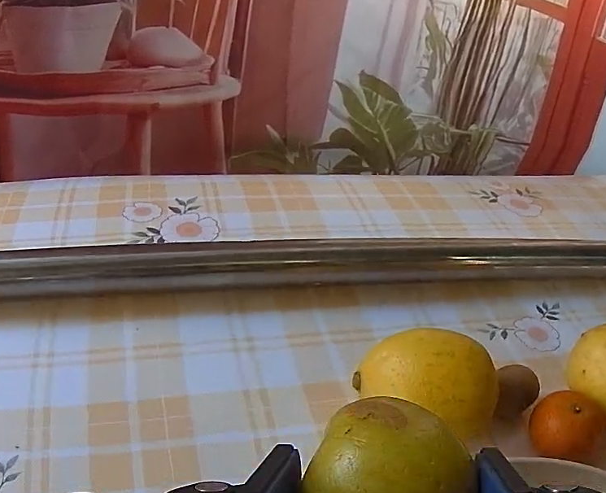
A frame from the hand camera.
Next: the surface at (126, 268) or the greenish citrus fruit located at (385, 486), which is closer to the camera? the greenish citrus fruit located at (385, 486)
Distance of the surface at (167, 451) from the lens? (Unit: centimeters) around 25cm
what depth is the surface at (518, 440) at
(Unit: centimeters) around 28cm
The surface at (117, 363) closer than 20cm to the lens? no
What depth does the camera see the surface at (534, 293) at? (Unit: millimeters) around 381mm
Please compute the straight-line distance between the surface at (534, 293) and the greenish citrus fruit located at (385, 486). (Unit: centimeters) around 30cm
